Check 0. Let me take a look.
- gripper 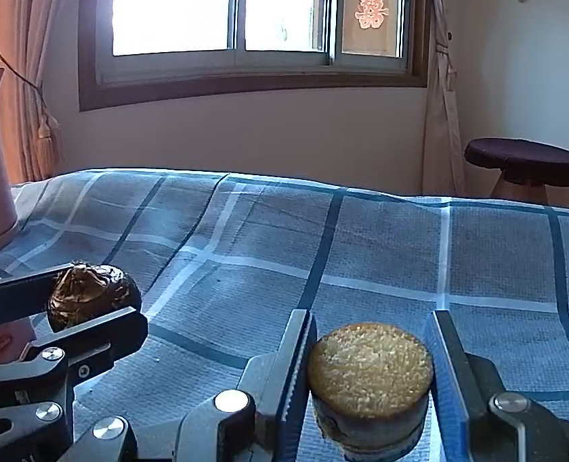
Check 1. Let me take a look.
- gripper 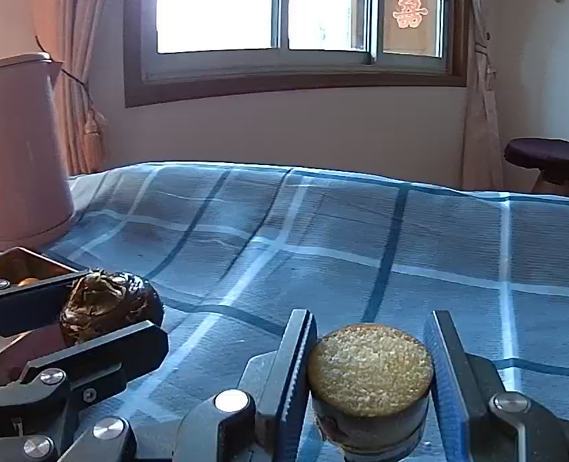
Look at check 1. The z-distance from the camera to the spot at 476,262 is 0.33 m.
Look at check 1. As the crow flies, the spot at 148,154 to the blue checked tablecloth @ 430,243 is 1.09 m.
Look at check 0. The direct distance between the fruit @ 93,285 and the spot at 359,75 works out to 1.87 m.
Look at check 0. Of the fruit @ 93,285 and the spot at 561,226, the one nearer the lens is the fruit @ 93,285.
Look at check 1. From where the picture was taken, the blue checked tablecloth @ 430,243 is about 0.36 m away.
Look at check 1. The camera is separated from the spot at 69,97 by 0.98 m.
